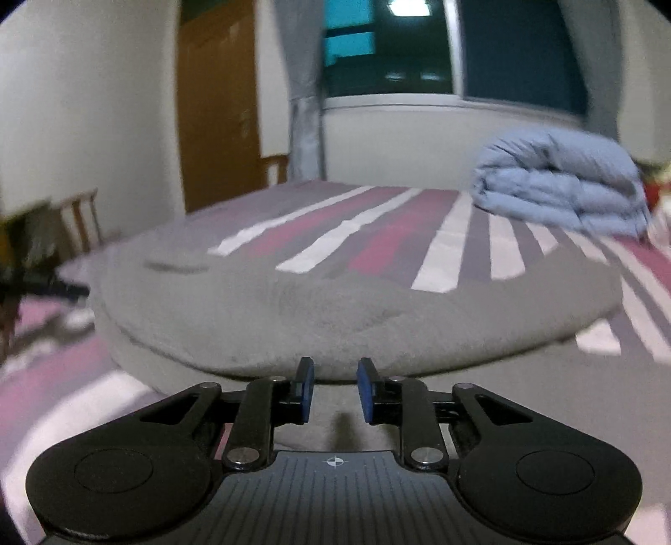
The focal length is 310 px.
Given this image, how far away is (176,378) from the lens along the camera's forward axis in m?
0.197

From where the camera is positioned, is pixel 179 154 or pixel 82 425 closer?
pixel 82 425

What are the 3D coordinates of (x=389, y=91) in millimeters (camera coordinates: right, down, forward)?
(298, -1113, 1492)

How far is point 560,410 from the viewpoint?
16.9 cm

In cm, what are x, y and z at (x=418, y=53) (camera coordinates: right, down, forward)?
(45.6, -131.8, 133.5)

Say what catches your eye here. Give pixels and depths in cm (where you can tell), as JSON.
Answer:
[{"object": "striped bed", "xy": [378, 235], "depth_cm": 54.1}, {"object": "pants", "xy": [336, 319]}, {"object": "blue duvet", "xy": [562, 180], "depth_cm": 59.6}]

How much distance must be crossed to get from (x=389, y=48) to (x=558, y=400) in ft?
6.215

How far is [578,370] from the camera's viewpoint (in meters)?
0.199

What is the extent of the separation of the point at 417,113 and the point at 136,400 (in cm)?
173.2

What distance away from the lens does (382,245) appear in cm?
48.8

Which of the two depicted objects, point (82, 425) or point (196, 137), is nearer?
point (82, 425)

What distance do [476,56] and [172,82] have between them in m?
2.205

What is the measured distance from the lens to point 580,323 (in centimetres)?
24.1

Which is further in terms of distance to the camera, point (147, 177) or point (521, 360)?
point (147, 177)

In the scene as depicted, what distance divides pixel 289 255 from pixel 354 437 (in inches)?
13.76

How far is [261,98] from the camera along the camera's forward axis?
5.566 feet

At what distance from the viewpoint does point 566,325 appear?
0.237 m

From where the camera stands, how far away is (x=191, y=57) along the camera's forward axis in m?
1.719
